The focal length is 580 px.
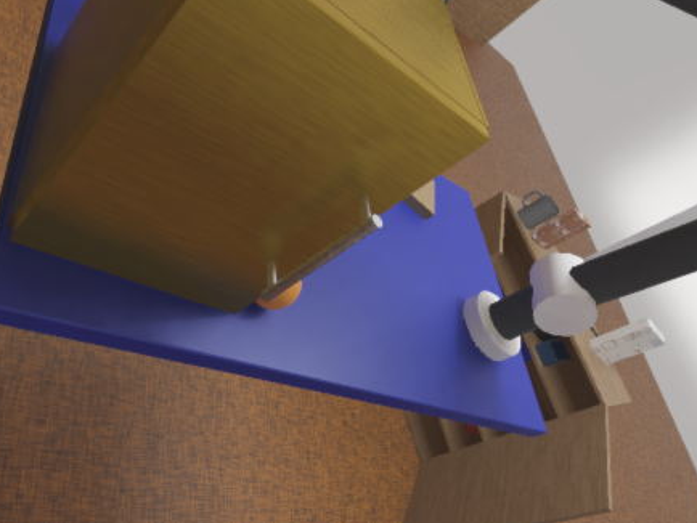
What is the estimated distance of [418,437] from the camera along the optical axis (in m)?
2.200

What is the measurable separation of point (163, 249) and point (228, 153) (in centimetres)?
13.1

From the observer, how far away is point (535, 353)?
1.934 m

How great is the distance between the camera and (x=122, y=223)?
0.449 meters

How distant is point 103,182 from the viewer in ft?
1.337

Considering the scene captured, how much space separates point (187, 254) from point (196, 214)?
58 mm

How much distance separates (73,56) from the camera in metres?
0.490

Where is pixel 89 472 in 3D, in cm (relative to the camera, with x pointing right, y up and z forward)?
(-59.3, -48.2, 127.8)

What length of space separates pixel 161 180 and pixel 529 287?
2.177 feet

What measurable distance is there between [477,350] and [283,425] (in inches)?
38.80

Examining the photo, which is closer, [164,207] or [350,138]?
[350,138]

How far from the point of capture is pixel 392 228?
92.9 centimetres

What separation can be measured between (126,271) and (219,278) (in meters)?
0.084

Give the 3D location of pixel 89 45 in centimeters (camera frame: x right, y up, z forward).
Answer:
(-21.1, 17.6, 45.0)

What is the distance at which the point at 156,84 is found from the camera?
0.343 metres

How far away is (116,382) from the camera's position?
4.678ft

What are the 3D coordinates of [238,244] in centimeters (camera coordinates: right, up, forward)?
(-9.6, 1.5, 49.1)

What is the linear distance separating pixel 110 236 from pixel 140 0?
0.189 meters

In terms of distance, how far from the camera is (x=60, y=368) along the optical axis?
52.63 inches
